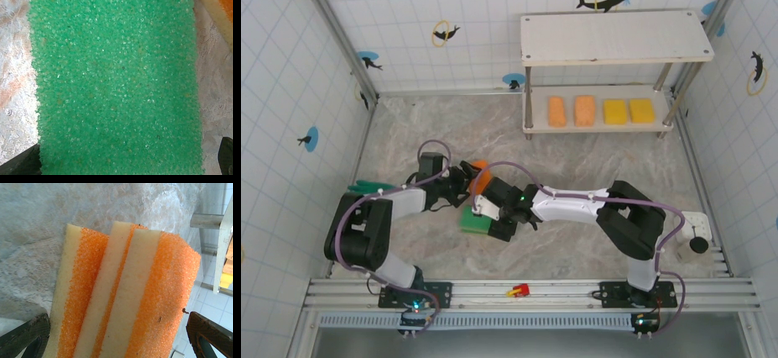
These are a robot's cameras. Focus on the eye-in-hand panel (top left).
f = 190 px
Q1. Distance of the green sponge at x=116, y=72 from the lens? Give it in millimetres. Tell me briefly.
A1. Roughly 85 millimeters.

Q2. Check: point x=81, y=32 nearer than 120 millimeters to camera? Answer yes or no.
A2. Yes.

Q3. Give me the range from the camera to point x=3, y=6. Give it in millimetres. Tell me briefly.
A3. 118 millimeters from the camera.

Q4. For this image, determine the depth of point x=129, y=10. Give it in millimetres. Tell me briefly.
A4. Roughly 84 millimeters from the viewpoint.

